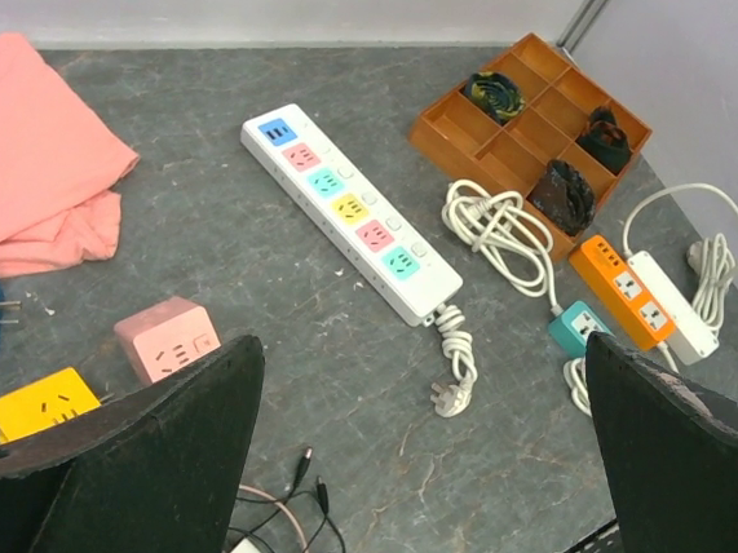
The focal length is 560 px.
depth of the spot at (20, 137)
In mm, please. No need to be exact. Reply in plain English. The camera is 568 millimeters from the spot at (20, 137).
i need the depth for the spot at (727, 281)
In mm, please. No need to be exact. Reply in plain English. Close to 746 millimeters.
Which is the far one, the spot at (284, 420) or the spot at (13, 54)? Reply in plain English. That's the spot at (13, 54).
